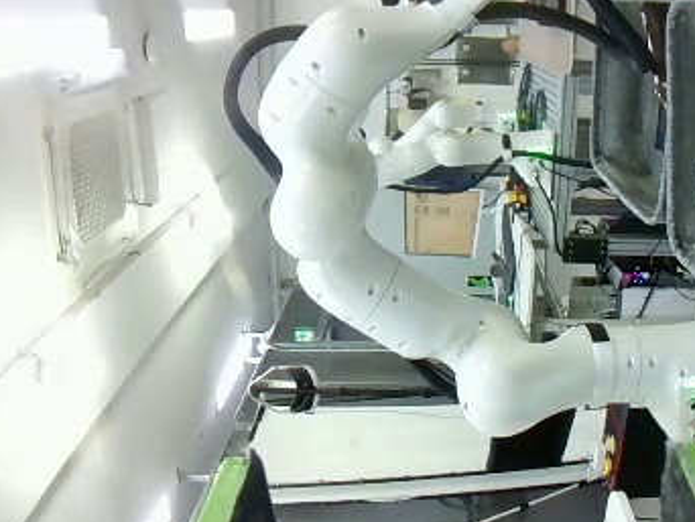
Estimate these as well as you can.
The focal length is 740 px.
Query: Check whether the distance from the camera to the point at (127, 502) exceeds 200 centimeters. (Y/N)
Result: Y
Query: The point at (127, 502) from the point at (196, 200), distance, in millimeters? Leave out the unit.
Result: 1882
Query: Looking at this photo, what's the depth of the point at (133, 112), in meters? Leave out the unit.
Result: 3.49
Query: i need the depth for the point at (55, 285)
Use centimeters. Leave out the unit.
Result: 275
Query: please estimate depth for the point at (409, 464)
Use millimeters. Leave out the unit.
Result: 4100
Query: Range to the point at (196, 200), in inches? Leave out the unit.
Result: 171
